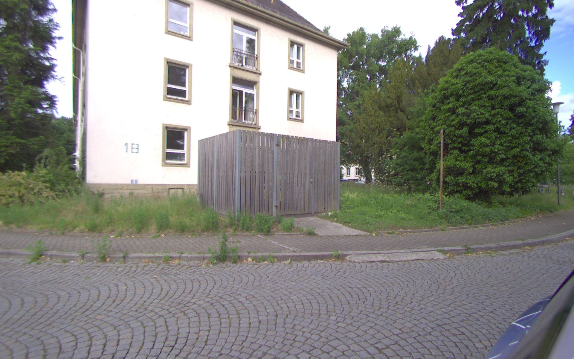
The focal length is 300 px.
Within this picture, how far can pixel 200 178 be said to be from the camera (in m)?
10.8

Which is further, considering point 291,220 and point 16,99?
point 16,99

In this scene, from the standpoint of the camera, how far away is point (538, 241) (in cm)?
746

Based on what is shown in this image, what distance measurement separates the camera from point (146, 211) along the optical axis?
28.7 ft

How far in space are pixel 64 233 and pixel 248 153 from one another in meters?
5.15

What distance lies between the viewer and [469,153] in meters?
12.7

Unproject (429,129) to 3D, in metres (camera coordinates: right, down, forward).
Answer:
(7.21, -2.18, 14.60)

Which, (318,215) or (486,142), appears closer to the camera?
(318,215)

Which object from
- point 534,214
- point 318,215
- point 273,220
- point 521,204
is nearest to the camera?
point 273,220

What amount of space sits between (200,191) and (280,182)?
10.9ft

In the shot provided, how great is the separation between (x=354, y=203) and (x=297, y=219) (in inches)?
103

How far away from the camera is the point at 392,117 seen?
23349 millimetres

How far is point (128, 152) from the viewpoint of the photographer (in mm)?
15219

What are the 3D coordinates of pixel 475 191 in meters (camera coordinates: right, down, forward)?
(8.14, 0.60, 12.57)

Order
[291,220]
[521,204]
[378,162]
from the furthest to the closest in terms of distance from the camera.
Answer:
[378,162] > [521,204] > [291,220]

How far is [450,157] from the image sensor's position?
12800mm

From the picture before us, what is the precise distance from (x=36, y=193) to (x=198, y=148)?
235 inches

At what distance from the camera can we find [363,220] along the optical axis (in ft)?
28.4

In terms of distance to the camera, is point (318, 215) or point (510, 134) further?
point (510, 134)

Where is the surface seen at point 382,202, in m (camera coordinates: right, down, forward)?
(3.44, 0.89, 10.29)

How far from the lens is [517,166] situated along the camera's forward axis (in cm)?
1189

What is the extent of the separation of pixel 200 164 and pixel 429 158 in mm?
11203

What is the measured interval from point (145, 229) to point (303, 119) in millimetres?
16144
